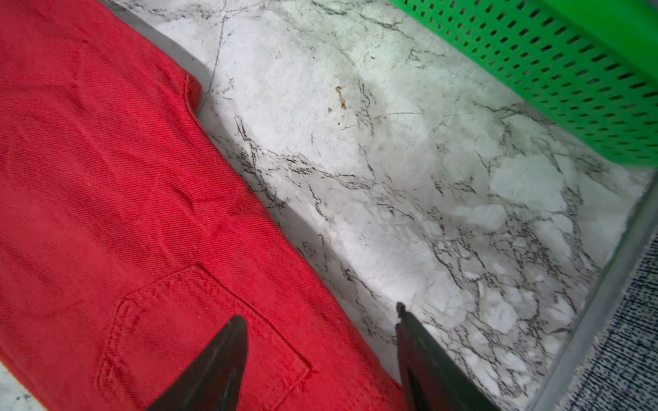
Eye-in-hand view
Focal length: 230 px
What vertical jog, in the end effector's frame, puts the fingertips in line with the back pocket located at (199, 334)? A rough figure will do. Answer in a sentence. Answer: The gripper's vertical error to the back pocket located at (199, 334), expressed in its own frame, is 8 cm down.
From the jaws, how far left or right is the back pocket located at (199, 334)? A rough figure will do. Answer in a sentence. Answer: To be in line with the back pocket located at (199, 334), the fingertips should slide 9 cm left.
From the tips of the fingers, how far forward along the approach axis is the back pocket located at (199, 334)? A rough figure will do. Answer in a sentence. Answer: The axial distance from the jaws to the back pocket located at (199, 334) is 5 cm.
